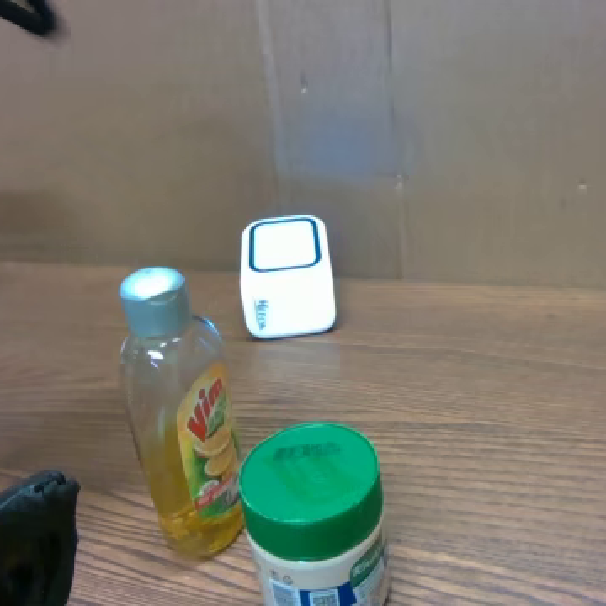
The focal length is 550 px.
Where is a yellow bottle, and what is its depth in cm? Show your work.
Location: (174, 377)
Edges: (129, 419), (229, 402)
Span in the image = √((229 − 129)² + (419 − 402)²) = 101 px
True span ≈ 5.0 cm
Distance from the camera = focal length × true span / span in the image = 550 × 5.0 / 101 = 27.2 cm
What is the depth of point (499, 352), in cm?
49.2
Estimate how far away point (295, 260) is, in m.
0.547
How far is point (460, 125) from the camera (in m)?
0.566
